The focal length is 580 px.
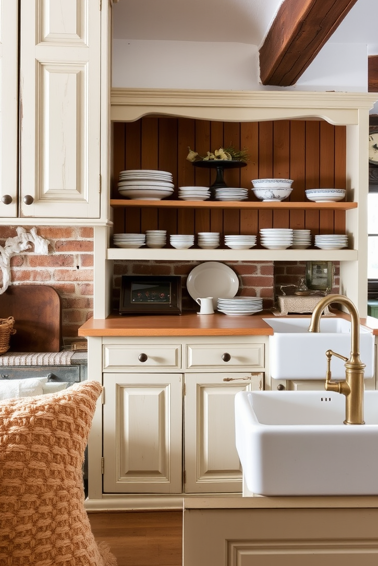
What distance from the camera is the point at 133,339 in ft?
8.81

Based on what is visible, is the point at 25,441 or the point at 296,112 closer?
the point at 25,441

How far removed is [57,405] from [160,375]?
0.91 meters

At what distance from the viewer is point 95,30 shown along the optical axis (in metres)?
2.55

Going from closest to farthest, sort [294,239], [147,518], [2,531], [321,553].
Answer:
1. [321,553]
2. [2,531]
3. [147,518]
4. [294,239]

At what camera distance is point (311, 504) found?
117cm

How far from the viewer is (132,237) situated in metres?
3.00

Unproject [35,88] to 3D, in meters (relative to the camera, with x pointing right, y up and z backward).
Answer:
(-0.66, 0.85, -2.54)

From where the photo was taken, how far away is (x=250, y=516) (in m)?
1.16

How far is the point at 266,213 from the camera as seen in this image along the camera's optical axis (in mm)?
3326

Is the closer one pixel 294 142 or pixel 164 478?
pixel 164 478

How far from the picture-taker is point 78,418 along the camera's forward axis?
1.87 m

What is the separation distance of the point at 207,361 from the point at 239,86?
161 cm

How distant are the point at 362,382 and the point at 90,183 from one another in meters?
1.63

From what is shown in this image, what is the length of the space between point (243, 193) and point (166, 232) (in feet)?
1.51

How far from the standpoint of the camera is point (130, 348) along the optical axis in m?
2.69

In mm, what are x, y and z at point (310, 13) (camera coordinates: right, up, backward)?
(475, 1057, -2240)

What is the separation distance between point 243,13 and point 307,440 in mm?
2369

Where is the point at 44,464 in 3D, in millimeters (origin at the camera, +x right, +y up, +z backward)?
(-430, -542, -1769)

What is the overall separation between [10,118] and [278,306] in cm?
172

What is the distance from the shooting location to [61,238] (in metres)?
3.14

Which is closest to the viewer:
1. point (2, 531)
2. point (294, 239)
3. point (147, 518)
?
point (2, 531)

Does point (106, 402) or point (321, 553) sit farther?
point (106, 402)
